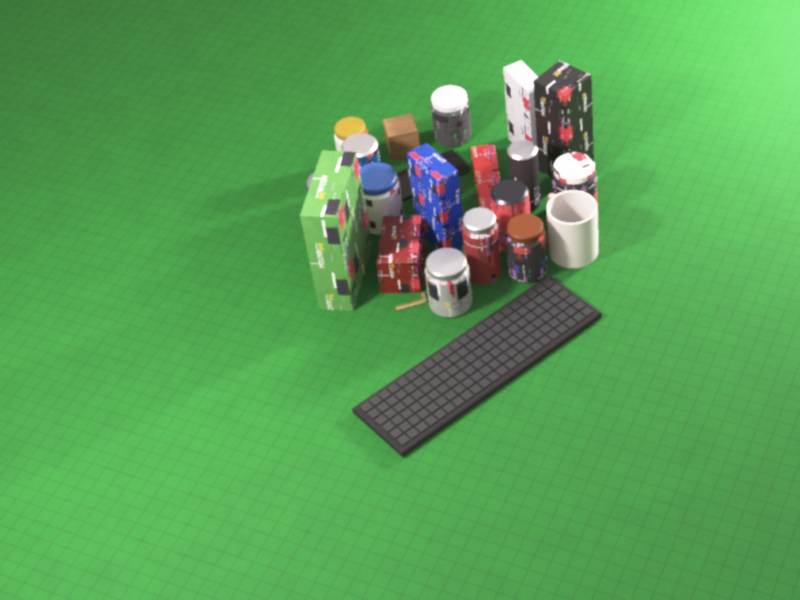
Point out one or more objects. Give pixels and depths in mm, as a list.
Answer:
- box (336,230): 2658 mm

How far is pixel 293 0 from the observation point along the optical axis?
136.54 inches

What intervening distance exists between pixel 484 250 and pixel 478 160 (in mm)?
295

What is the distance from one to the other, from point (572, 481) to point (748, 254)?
1.891 ft

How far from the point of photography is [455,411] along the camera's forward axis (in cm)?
259.2

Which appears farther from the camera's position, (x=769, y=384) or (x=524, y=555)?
(x=769, y=384)

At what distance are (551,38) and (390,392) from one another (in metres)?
0.990

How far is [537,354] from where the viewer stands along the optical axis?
265.9cm

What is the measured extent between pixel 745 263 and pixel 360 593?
2.975 ft

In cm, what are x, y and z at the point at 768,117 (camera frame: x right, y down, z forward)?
(69.2, -34.3, 303.5)

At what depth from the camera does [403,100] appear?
10.457 feet

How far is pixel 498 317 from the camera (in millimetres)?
2723

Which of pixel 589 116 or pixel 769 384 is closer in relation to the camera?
pixel 769 384

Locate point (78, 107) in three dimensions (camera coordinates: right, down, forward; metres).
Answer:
(-0.653, -0.391, 3.284)

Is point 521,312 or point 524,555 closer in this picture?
point 524,555

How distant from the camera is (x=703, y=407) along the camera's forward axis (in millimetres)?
2561

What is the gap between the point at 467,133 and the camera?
305.9 centimetres

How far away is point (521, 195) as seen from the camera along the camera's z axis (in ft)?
9.101
